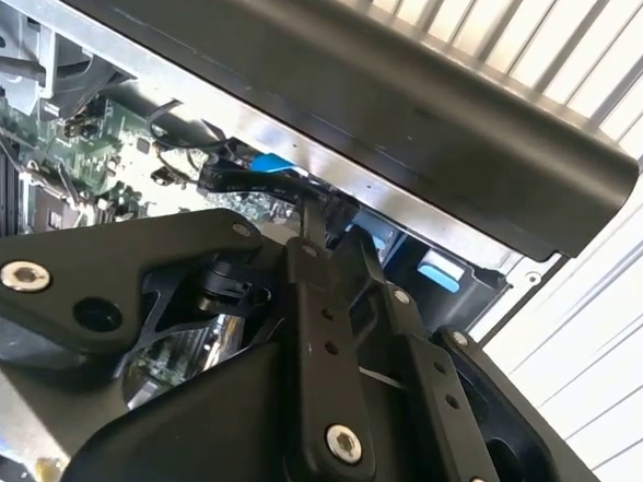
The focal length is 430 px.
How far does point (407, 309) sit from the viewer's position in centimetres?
11.9

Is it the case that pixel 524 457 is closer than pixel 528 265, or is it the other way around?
pixel 524 457

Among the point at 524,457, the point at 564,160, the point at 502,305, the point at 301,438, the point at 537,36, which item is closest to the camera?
the point at 301,438

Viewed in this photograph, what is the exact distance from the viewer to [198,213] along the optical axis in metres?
0.11

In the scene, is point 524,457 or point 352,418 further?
point 524,457

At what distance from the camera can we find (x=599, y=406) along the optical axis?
362 millimetres

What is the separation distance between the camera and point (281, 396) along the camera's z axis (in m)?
0.07

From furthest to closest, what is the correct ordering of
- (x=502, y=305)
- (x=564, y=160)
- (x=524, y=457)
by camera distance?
(x=502, y=305)
(x=564, y=160)
(x=524, y=457)

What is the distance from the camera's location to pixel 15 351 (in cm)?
6.3

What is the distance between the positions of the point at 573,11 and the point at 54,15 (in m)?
0.27

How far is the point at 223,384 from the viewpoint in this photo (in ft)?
0.23

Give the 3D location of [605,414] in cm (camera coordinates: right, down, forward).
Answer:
(24.1, 14.8, 36.4)

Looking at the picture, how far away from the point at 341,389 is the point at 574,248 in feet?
0.33

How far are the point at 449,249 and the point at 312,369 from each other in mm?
89

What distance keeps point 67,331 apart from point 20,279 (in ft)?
0.04

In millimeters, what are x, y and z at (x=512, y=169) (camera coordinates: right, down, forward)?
(58, -21, 131)

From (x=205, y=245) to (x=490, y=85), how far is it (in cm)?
9.8

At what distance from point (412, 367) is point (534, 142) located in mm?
82

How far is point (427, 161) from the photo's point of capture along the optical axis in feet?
0.45

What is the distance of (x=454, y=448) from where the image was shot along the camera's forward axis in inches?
2.78

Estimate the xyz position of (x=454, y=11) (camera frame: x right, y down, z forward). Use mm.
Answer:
(81, -140, 264)

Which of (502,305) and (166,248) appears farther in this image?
(502,305)

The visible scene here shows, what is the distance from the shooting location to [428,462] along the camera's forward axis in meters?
0.07
